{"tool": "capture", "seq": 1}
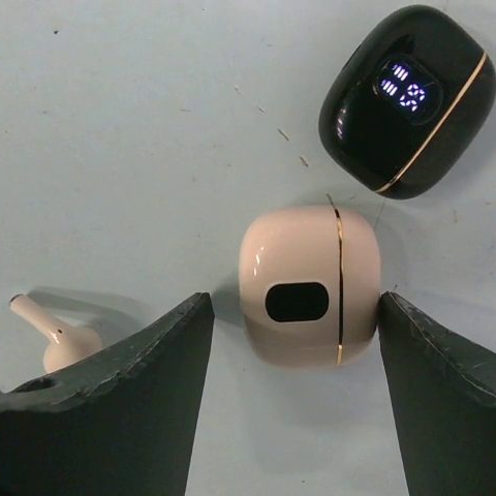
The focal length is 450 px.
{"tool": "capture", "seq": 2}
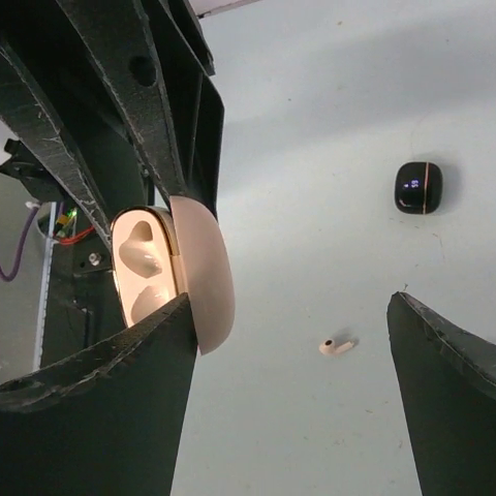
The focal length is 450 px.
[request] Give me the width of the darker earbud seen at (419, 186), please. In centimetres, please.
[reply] 4.5 cm
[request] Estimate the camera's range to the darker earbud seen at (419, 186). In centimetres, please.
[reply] 42.3 cm
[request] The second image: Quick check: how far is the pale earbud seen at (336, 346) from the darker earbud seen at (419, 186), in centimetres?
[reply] 17.2 cm
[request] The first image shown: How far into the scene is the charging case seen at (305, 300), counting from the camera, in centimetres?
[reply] 13.3 cm
